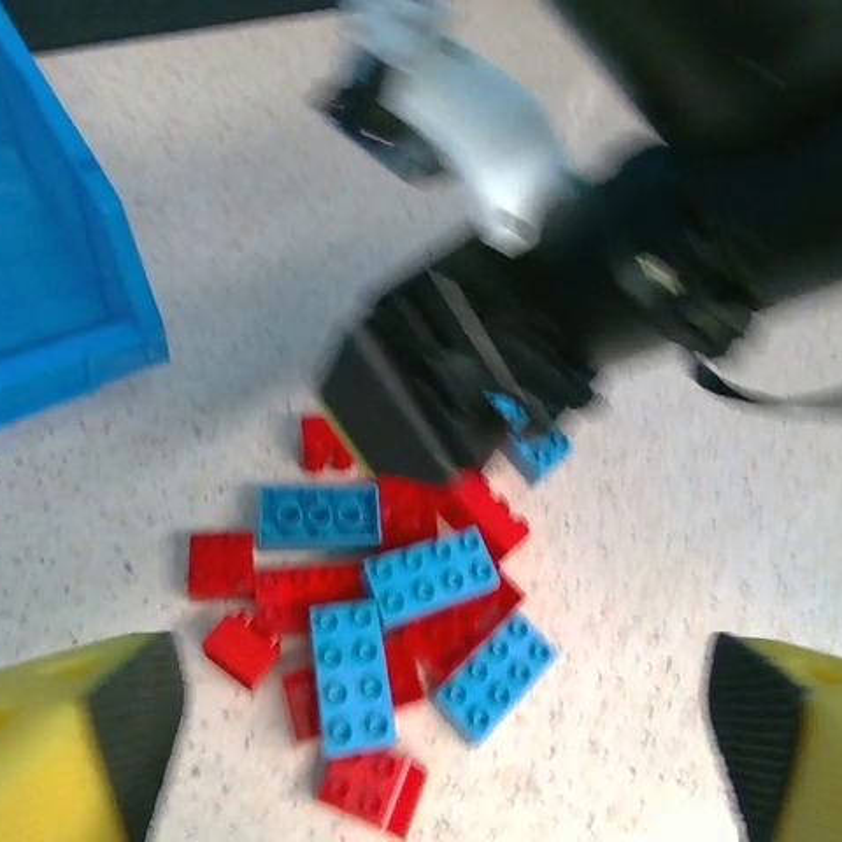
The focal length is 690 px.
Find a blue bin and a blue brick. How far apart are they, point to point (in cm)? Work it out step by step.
Blue bin: at (13, 293), depth ~ 40.6 cm
Blue brick: at (349, 653), depth ~ 31.2 cm
Gap in the image plane ~ 28.2 cm
Depth gap = 40.6 - 31.2 = 9.4 cm
Straight-line distance = sqrt(gap in the image plane**2 + depth gap**2) = sqrt(28.2**2 + 9.4**2) = 29.7 cm
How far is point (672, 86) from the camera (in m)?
0.133
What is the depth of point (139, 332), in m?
0.354
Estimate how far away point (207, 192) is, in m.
0.487
